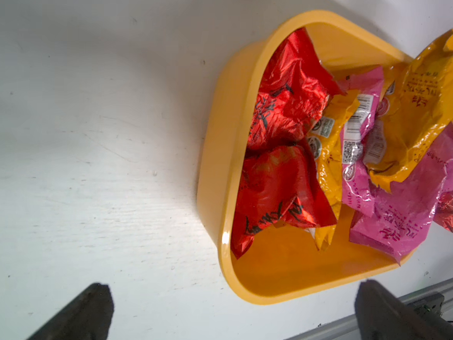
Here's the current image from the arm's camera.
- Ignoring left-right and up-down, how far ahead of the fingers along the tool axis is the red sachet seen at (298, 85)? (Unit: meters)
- Close to 0.094 m.
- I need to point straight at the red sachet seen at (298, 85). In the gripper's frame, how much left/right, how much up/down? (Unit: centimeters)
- Move the gripper 3.8 cm right and 4.7 cm up.
